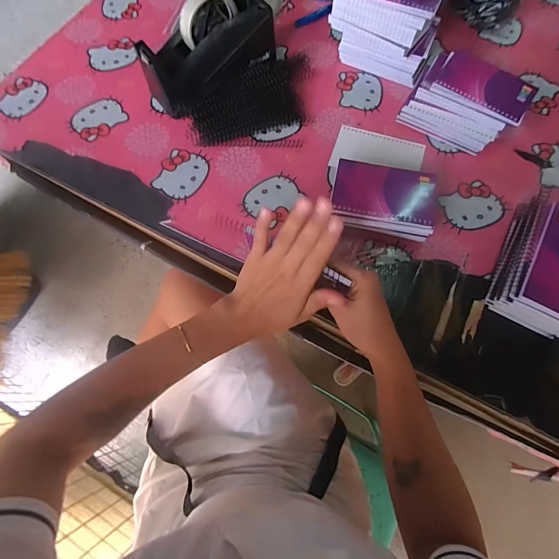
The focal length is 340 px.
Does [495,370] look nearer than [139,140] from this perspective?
Yes

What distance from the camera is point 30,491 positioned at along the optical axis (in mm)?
303

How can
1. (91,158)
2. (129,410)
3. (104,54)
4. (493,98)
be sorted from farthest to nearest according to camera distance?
(104,54) → (91,158) → (493,98) → (129,410)

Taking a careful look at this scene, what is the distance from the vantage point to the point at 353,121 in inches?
20.30

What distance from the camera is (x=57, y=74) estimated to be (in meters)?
0.586

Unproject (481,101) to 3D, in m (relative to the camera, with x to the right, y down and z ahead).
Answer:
(0.284, -0.250, 0.449)

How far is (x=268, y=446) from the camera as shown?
48.7cm

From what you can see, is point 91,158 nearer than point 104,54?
Yes

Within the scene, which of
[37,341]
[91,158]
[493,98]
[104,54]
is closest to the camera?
[493,98]

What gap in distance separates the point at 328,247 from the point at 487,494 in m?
1.292

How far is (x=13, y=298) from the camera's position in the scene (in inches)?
49.50

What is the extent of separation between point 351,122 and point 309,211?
0.278m

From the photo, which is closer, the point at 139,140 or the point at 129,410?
the point at 129,410

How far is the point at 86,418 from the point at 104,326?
122.7cm

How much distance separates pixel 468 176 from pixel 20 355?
63.87 inches

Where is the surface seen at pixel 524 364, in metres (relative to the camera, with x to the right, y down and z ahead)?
(0.292, 0.099, 0.390)

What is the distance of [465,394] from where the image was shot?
39.2cm

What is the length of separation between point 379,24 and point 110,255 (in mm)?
1322

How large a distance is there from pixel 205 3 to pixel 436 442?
0.622 metres

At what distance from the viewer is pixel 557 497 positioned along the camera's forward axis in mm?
1077

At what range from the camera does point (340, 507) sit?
443 millimetres

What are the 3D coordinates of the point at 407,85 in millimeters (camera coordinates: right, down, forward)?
(210, -317, 526)

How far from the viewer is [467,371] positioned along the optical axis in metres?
0.399
